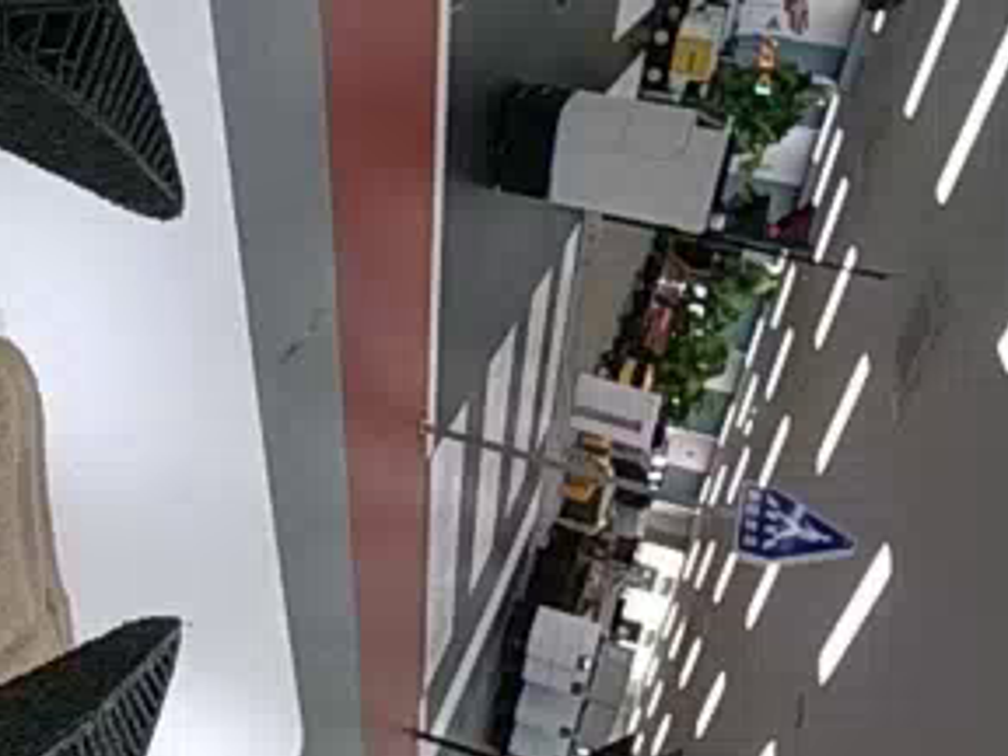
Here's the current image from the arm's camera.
Can the hand, opened 0.2m, get around the blue sign?
Answer:
no
